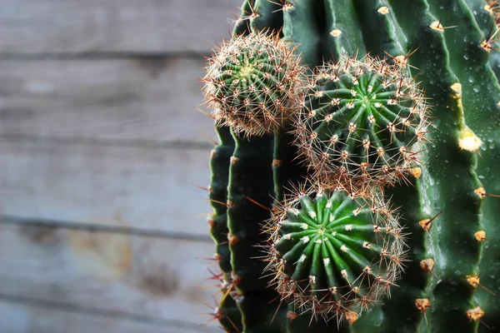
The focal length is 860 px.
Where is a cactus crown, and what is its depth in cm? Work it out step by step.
Location: (334, 251)
Opposite edges: (269, 243), (404, 258)
Apparent size = sqrt((404 - 269)**2 + (258 - 243)**2) = 136 px
Actual size ~ 4.3 cm
Depth = focal length * actual size / apparent size = 860 * 4.3 / 136 = 27.2 cm
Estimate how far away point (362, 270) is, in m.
0.269
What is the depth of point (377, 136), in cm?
27.8
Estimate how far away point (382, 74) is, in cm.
28.1
